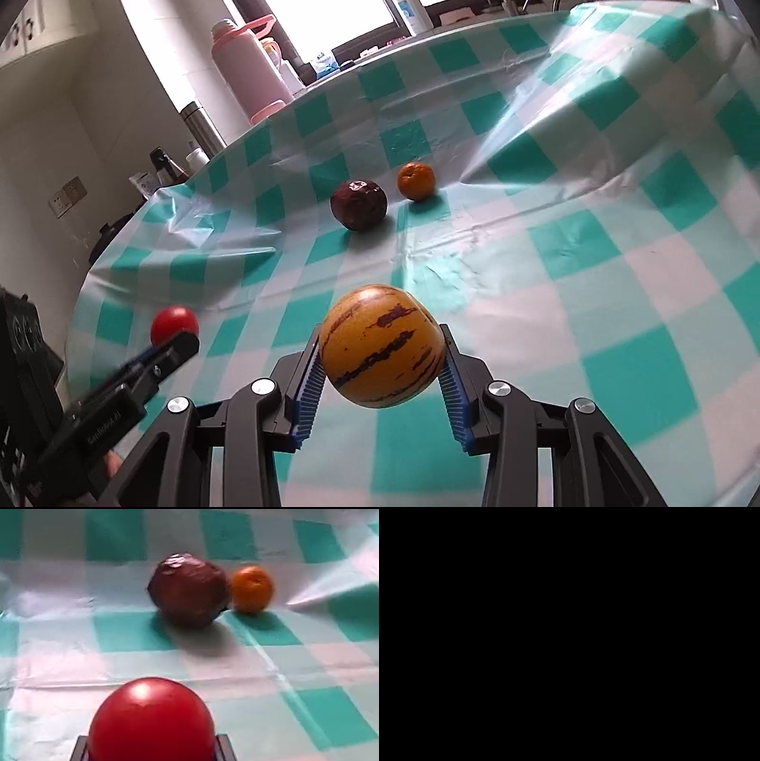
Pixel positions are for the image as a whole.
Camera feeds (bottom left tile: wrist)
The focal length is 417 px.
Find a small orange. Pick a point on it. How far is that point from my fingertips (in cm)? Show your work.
Where the fingertips would meet: at (154, 754), depth ≈ 13.1 cm
Small orange: at (251, 589), depth ≈ 35.0 cm
Ahead = object depth − fingertip depth = 35.0 − 13.1 = 21.9 cm
Right of the fingertips ≈ 8.4 cm
Down from the fingertips ≈ -8.3 cm
Total distance = √(ahead² + right² + down²) = √(21.9² + 8.4² + (-8.3)²) = 24.9 cm
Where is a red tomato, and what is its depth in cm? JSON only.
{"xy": [151, 743], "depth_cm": 10.1}
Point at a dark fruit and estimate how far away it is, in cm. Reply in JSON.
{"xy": [188, 592], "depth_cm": 31.0}
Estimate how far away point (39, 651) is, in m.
0.28
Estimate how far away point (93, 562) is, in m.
0.36
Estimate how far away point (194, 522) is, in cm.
39.3
